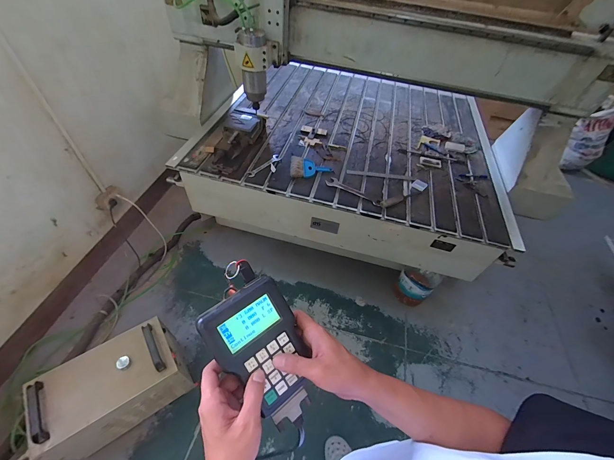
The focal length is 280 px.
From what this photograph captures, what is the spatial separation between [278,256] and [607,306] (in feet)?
6.95

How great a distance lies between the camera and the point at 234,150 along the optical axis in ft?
3.79

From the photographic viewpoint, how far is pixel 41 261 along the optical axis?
1312 mm

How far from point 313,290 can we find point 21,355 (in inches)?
57.74

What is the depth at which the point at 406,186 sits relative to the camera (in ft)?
4.06

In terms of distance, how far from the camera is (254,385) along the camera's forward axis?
0.32 meters

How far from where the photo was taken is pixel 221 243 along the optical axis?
183.0 cm

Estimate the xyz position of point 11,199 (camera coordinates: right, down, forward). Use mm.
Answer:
(-1195, -122, 1116)

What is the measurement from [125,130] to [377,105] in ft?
4.91

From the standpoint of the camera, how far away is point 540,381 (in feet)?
4.79

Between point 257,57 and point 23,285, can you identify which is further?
point 23,285

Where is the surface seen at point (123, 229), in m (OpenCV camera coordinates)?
(-1.165, -0.002, 1.752)

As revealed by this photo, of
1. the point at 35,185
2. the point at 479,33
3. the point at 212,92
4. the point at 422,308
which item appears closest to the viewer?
the point at 479,33

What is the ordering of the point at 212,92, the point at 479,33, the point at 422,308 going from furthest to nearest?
the point at 422,308, the point at 212,92, the point at 479,33

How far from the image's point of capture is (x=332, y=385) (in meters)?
0.33

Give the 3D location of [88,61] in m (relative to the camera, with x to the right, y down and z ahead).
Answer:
(-0.998, -0.769, 1.260)

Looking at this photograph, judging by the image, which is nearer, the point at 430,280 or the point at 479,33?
the point at 479,33

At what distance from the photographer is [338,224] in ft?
3.90

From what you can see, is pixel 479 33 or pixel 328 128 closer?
pixel 479 33

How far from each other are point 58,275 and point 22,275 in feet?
0.57

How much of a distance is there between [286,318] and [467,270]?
1.12m

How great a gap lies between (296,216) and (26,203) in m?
1.15

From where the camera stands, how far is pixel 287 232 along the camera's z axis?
134.0 centimetres
